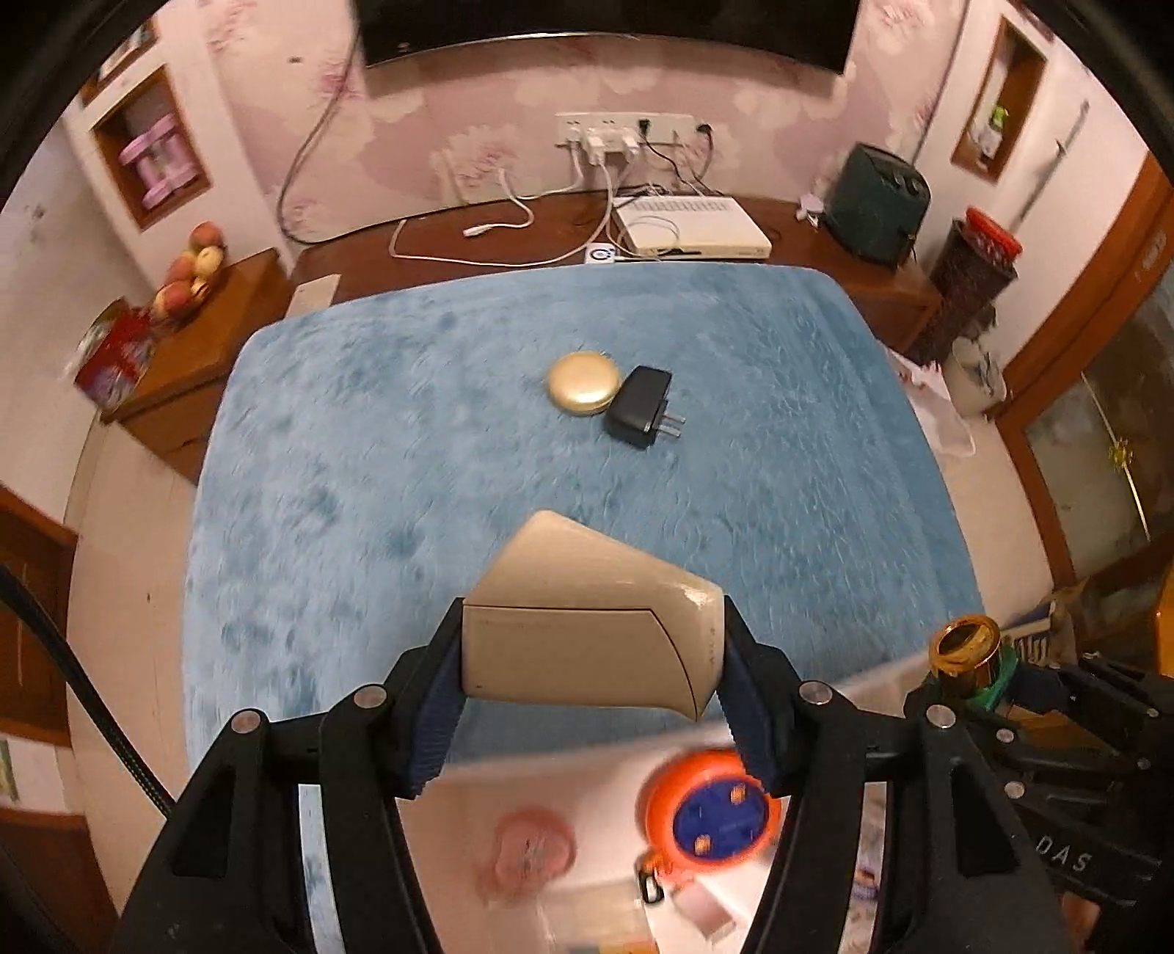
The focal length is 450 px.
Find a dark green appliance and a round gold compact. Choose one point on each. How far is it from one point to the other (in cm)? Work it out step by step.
Dark green appliance: pixel (877, 206), depth ≈ 77.1 cm
Round gold compact: pixel (585, 382), depth ≈ 31.8 cm
Offset across the image ≈ 94.5 cm
Depth offset = 77.1 - 31.8 = 45.3 cm
Distance = sqrt(offset across the image^2 + depth offset^2) = sqrt(94.5^2 + 45.3^2) = 104.8 cm
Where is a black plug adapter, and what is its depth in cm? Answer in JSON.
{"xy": [640, 415], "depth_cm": 30.0}
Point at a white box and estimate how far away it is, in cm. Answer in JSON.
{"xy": [690, 235], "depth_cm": 82.3}
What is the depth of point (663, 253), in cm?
81.8
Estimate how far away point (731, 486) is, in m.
0.302
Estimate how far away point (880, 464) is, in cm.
31.1
